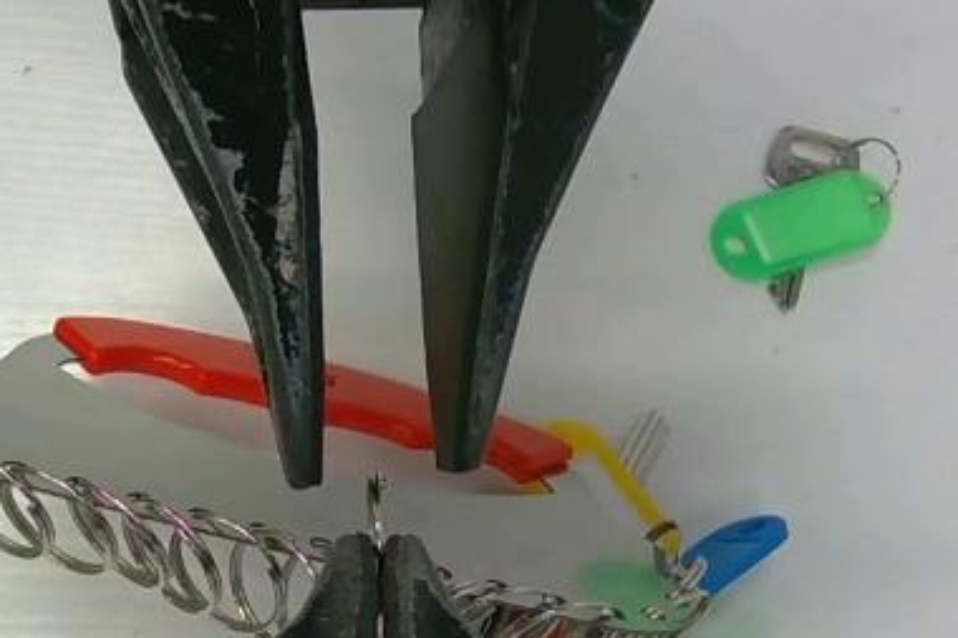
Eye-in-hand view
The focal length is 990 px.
<question>Looking at this picture, how long is the green tag at (825, 218)?</question>
<answer>Around 0.048 m long.</answer>
<question>Find the depth of the green tag at (825, 218).</question>
<answer>I'd estimate 0.252 m.</answer>
<question>How wide is the green tag at (825, 218), so I know how far to open the claw?</question>
<answer>About 0.020 m across.</answer>
<question>What is the direct line distance between the blue tag at (739, 545) and the green tag at (825, 218)?</question>
<answer>I'd say 0.091 m.</answer>
